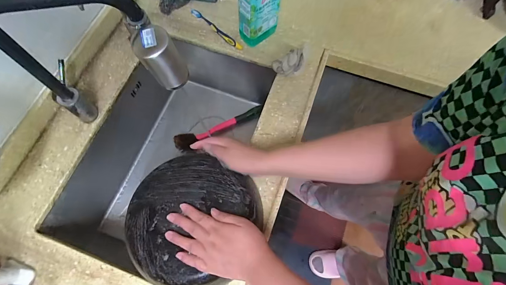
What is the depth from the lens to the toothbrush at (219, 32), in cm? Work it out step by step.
Opposite edges: (191, 10), (242, 49)
Real span across the view ≈ 17.6 cm
Span in pixels = √((242 − 191)² + (49 − 10)²) = 64 px
Focal length ≈ 250 px
Depth = focal length × real span / span in pixels = 250 × 17.6 / 64 = 68.8 cm
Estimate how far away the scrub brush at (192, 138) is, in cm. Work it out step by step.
Opposite edges: (174, 145), (260, 113)
Real span across the view ≈ 29.6 cm
Span in pixels = √((260 − 174)² + (145 − 113)²) = 92 px
Depth = focal length × real span / span in pixels = 250 × 29.6 / 92 = 80.4 cm
